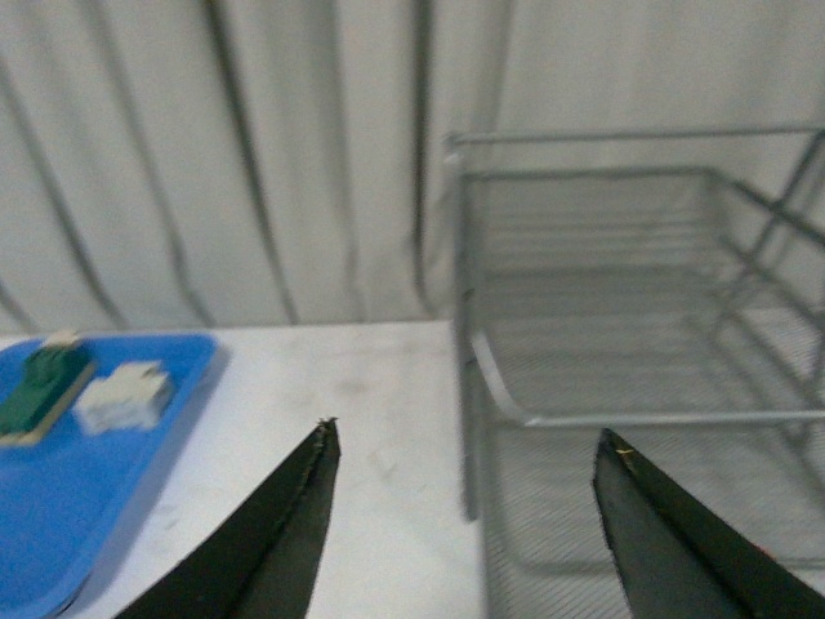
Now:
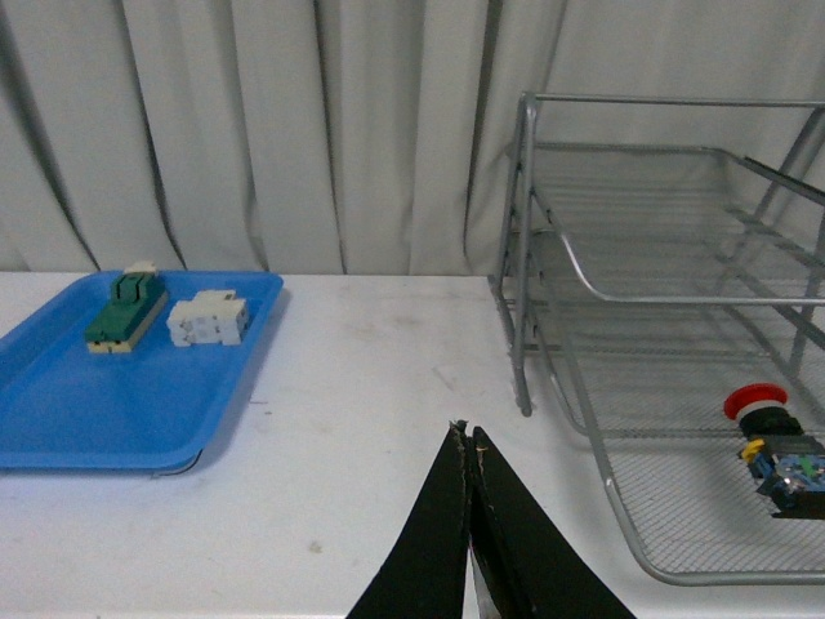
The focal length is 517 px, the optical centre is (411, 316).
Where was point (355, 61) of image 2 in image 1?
[265, 99]
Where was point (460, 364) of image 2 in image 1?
[404, 445]
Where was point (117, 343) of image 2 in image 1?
[25, 434]
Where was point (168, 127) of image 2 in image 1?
[73, 184]
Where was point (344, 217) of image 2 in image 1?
[282, 268]
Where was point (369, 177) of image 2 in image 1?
[303, 224]
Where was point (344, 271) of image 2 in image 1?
[293, 322]
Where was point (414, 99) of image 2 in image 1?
[342, 136]
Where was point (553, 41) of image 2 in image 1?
[497, 58]
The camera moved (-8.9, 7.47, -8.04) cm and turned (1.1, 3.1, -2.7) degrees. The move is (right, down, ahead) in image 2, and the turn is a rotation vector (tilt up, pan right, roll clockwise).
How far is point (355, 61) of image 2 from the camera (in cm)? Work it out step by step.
Match in image 1: (265, 99)
Lens distortion: small
Corrected for the turn = (265, 99) rotated by (-1.1, -3.1, 2.7) degrees = (246, 100)
Parallax in x = 246 - 355 = -109 px
Pixels from centre = 246 - 411 = -165 px
Depth = (focal length * move right - pixels from centre * move ahead) / parallax = (517 * (-8.9) - (-165) * (-8.04)) / (-109) = (-4601.3 - 1326.6) / (-109) = -5927.9 / (-109) = 54.4 cm
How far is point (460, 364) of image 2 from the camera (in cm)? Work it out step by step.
Match in image 1: (404, 445)
Lens distortion: small
Corrected for the turn = (404, 445) rotated by (-1.1, -3.1, 2.7) degrees = (370, 455)
Parallax in y = 455 - 364 = 91 px
Pixels from centre = 455 - 316 = 139 px
Depth = (focal length * move down - pixels from centre * move ahead) / parallax = (517 * 7.47 - 139 * (-8.04)) / 91 = (3861.99 - (-1117.56)) / 91 = 4979.55 / 91 = 54.7 cm
